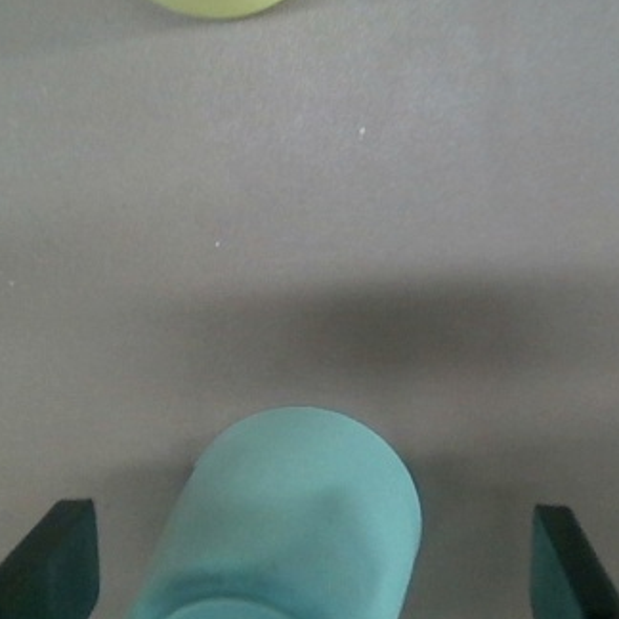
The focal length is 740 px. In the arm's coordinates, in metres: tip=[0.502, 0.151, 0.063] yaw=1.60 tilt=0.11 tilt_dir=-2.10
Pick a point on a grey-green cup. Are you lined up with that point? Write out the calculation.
Grey-green cup: at (270, 560)
Going straight down, the gripper lands at: (326, 514)
Error right in the picture ≈ -0.008 m
Error up in the picture ≈ -0.002 m
Picture right, in the arm's axes = (cos(yaw), sin(yaw)) = (cos(1.60), sin(1.60)) = (-0.029, 1.000)
Picture up, in the arm's axes = (-sin(yaw), cos(yaw)) = (-1.000, -0.029)
Move = error right × picture right + error up × picture up = -0.008 × (-0.029, 1.000) + (-0.002) × (-1.000, -0.029) = (0.002, -0.008) m
Target = tip + move = (0.502, 0.151) + (0.002, -0.008) = (0.504, 0.143) m
Length of the move = √(0.002² + (-0.008)²) = 0.008 m
Lined up (within 0.02 m)? 0.008 < 0.02, so yes
